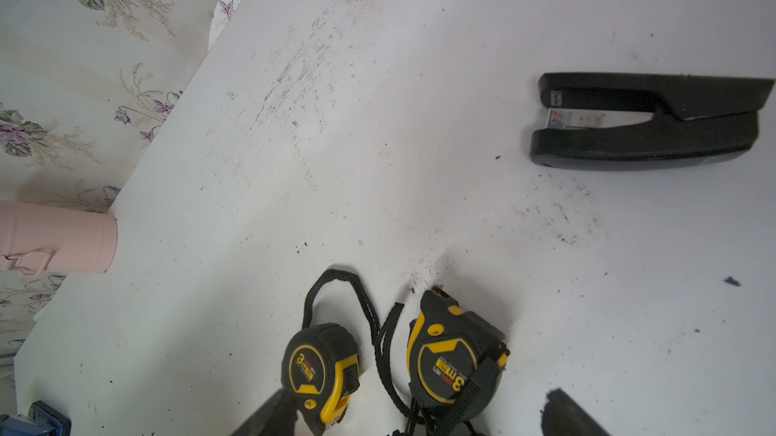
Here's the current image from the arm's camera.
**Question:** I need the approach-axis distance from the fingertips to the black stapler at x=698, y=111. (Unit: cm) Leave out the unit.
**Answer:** 10

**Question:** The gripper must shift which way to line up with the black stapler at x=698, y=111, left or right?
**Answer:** right

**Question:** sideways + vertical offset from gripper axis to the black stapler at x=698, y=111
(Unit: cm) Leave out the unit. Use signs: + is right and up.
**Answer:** [14, 8]

